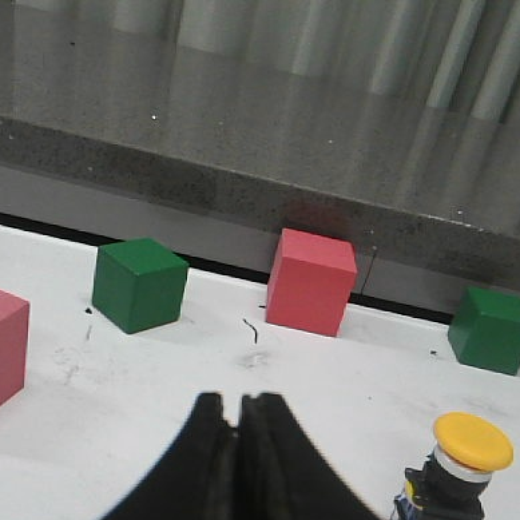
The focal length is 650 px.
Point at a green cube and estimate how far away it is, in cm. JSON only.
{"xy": [141, 280], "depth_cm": 44.6}
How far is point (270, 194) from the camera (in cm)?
54.8
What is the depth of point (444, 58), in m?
1.092
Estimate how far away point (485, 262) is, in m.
0.563
